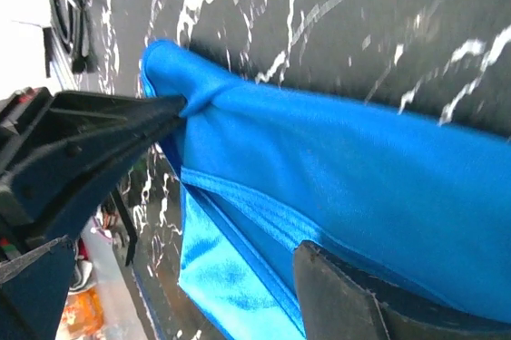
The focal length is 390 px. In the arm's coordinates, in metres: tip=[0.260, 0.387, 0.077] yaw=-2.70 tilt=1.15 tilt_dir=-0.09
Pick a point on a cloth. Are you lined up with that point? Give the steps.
Cloth: at (445, 206)
Spot straight below the gripper: (284, 220)
Error right in the picture: about 0.063 m
Error up in the picture: about 0.030 m
Picture right, in the arm's axes = (cos(yaw), sin(yaw)) = (cos(-2.70), sin(-2.70)) = (-0.904, -0.427)
Picture up, in the arm's axes = (-sin(yaw), cos(yaw)) = (0.427, -0.904)
Move = error right * picture right + error up * picture up = 0.063 * (-0.904, -0.427) + 0.030 * (0.427, -0.904) = (-0.044, -0.054) m
New position = tip + move = (0.260, 0.387) + (-0.044, -0.054) = (0.216, 0.333) m
Distance to move = sqrt((-0.044)^2 + (-0.054)^2) = 0.070 m
Lined up (within 0.02 m)? 0.070 >= 0.02, so no
